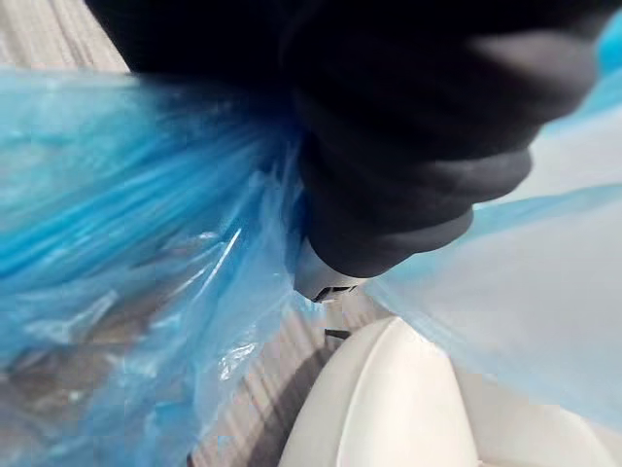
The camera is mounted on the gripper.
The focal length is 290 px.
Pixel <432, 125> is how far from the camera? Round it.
Around 3 in
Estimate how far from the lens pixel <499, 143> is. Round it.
Around 3 in
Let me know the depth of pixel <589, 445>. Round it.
Around 29 in
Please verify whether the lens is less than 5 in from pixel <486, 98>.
Yes
